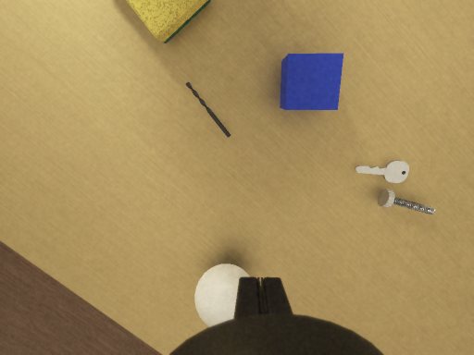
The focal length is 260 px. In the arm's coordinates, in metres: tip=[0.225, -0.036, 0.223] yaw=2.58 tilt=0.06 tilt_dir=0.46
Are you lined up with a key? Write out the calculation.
Key: pixel (388, 171)
Going straight down, the gripper lands at: (254, 181)
Gap right in the picture ≈ 0.136 m
Gap up in the picture ≈ 0.015 m
Picture right, in the arm's axes = (cos(yaw), sin(yaw)) = (cos(2.58), sin(2.58)) = (-0.846, 0.533)
Picture up, in the arm's axes = (-sin(yaw), cos(yaw)) = (-0.533, -0.846)
Move = gap right × picture right + gap up × picture up = 0.136 × (-0.846, 0.533) + 0.015 × (-0.533, -0.846) = (-0.123, 0.060) m
New position = tip + move = (0.225, -0.036) + (-0.123, 0.060) = (0.102, 0.024) m
Length of the move = √((-0.123)² + 0.060²) = 0.137 m
Lined up (within 0.02 m)? 0.137 ≥ 0.02, so no
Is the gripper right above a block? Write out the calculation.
Block: pixel (311, 81)
Going straight down, the gripper lands at: (254, 181)
Gap right in the picture ≈ 0.042 m
Gap up in the picture ≈ 0.098 m
Picture right, in the arm's axes = (cos(yaw), sin(yaw)) = (cos(2.58), sin(2.58)) = (-0.846, 0.533)
Picture up, in the arm's axes = (-sin(yaw), cos(yaw)) = (-0.533, -0.846)
Move = gap right × picture right + gap up × picture up = 0.042 × (-0.846, 0.533) + 0.098 × (-0.533, -0.846) = (-0.088, -0.061) m
New position = tip + move = (0.225, -0.036) + (-0.088, -0.061) = (0.137, -0.097) m
Length of the move = √((-0.088)² + (-0.061)²) = 0.107 m
Lined up (within 0.02 m)? 0.107 ≥ 0.02, so no
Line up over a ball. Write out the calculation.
Ball: pixel (218, 293)
Going straight down, the gripper lands at: (254, 181)
Gap right in the picture ≈ -0.034 m
Gap up in the picture ≈ -0.098 m
Picture right, in the arm's axes = (cos(yaw), sin(yaw)) = (cos(2.58), sin(2.58)) = (-0.846, 0.533)
Picture up, in the arm's axes = (-sin(yaw), cos(yaw)) = (-0.533, -0.846)
Move = gap right × picture right + gap up × picture up = -0.034 × (-0.846, 0.533) + (-0.098) × (-0.533, -0.846) = (0.081, 0.065) m
New position = tip + move = (0.225, -0.036) + (0.081, 0.065) = (0.306, 0.029) m
Length of the move = √(0.081² + 0.065²) = 0.104 m
Lined up already (within 0.02 m)? 0.104 ≥ 0.02, so no
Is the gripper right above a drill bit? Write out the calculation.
Drill bit: pixel (209, 111)
Going straight down, the gripper lands at: (254, 181)
Gap right in the picture ≈ -0.046 m
Gap up in the picture ≈ 0.073 m
Picture right, in the arm's axes = (cos(yaw), sin(yaw)) = (cos(2.58), sin(2.58)) = (-0.846, 0.533)
Picture up, in the arm's axes = (-sin(yaw), cos(yaw)) = (-0.533, -0.846)
Move = gap right × picture right + gap up × picture up = -0.046 × (-0.846, 0.533) + 0.073 × (-0.533, -0.846) = (0.000, -0.086) m
New position = tip + move = (0.225, -0.036) + (0.000, -0.086) = (0.225, -0.122) m
Length of the move = √(0.000² + (-0.086)²) = 0.086 m
Lined up (within 0.02 m)? 0.086 ≥ 0.02, so no
